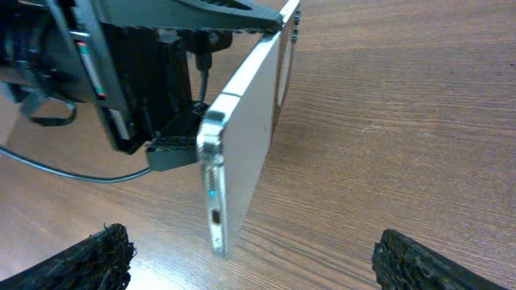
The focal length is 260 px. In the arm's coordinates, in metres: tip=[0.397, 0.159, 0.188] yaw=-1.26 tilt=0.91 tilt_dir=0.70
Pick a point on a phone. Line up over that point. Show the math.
Phone: at (239, 122)
Spot straight below the gripper: (342, 247)
Error right in the image ≈ 0.008 m, after correcting for the viewing angle (in raw pixels, the point is left of the landing spot)
Error up in the image ≈ 0.033 m
Image right, in the arm's axes = (cos(yaw), sin(yaw)) = (cos(-1.26), sin(-1.26)) = (0.306, -0.952)
Image up, in the arm's axes = (-sin(yaw), cos(yaw)) = (0.952, 0.306)
Move = error right × image right + error up × image up = 0.008 × (0.306, -0.952) + 0.033 × (0.952, 0.306) = (0.034, 0.002) m
Target = tip + move = (0.397, 0.159) + (0.034, 0.002) = (0.431, 0.161) m
Distance to move = √(0.034² + 0.002²) = 0.034 m
Lined up before the move (within 0.02 m)? 0.034 ≥ 0.02, so no
